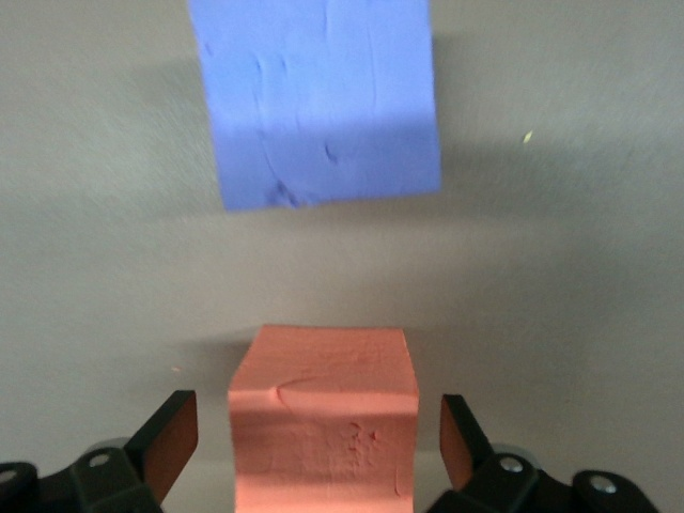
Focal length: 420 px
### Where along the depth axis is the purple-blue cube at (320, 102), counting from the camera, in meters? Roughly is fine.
approx. 0.11 meters

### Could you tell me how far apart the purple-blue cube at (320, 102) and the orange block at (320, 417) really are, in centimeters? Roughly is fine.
approx. 10 centimeters

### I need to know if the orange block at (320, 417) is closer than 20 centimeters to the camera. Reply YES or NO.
YES

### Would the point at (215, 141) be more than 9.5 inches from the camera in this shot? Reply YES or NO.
NO

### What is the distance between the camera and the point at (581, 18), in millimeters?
approx. 159 millimeters

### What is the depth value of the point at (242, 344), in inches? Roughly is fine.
approx. 7 inches

